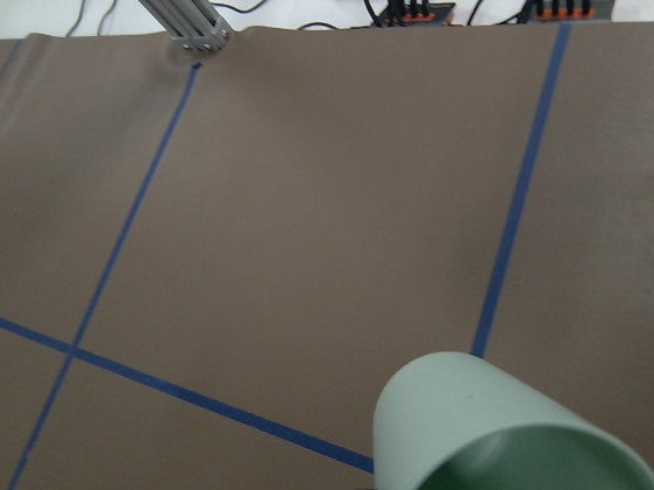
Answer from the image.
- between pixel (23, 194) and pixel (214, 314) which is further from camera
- pixel (23, 194)
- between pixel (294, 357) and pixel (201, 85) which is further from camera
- pixel (201, 85)
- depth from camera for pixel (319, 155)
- approx. 0.464 m
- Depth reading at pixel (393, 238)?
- approx. 0.416 m
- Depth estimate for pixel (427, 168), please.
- approx. 0.422 m
